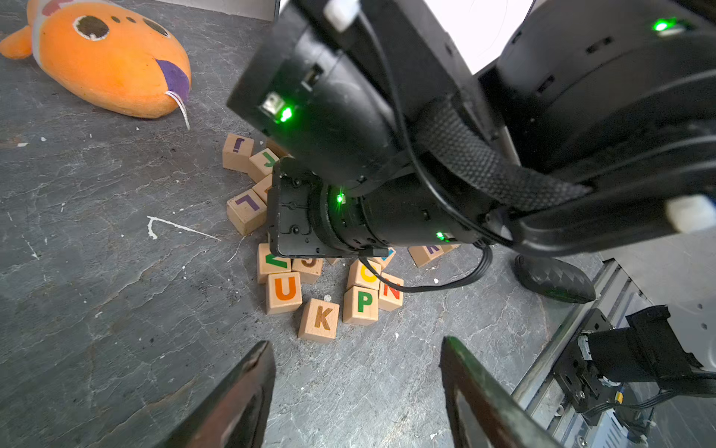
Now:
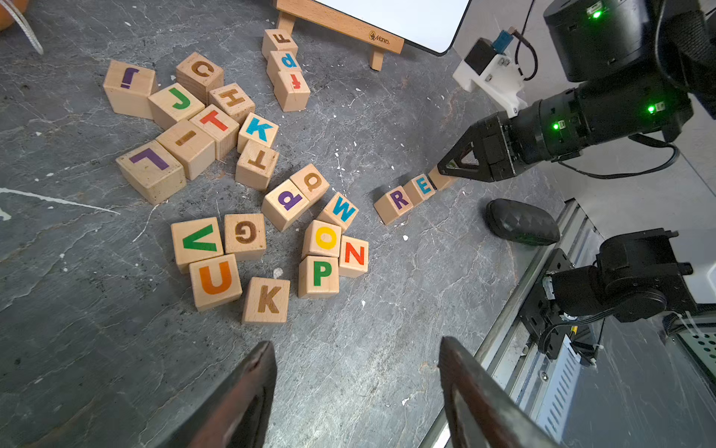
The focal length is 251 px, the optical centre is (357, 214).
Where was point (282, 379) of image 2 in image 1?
[326, 391]
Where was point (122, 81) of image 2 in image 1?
[234, 147]
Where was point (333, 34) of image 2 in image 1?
hidden
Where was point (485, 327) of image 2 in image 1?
[515, 378]
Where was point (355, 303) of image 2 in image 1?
[390, 334]
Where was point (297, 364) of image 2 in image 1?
[339, 380]
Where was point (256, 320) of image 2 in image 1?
[312, 333]
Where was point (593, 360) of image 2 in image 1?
[643, 437]
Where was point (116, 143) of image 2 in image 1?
[222, 189]
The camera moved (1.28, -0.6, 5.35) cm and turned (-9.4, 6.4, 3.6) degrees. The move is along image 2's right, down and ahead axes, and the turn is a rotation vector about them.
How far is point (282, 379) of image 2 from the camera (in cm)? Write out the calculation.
Match in image 1: (326, 391)
Lens distortion: small, but non-square pixels can throw off triangulation
Estimated depth: about 20.2 cm
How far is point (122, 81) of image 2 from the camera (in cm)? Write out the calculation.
Match in image 1: (234, 147)
Lens distortion: small, but non-square pixels can throw off triangulation
Estimated depth: about 20.2 cm
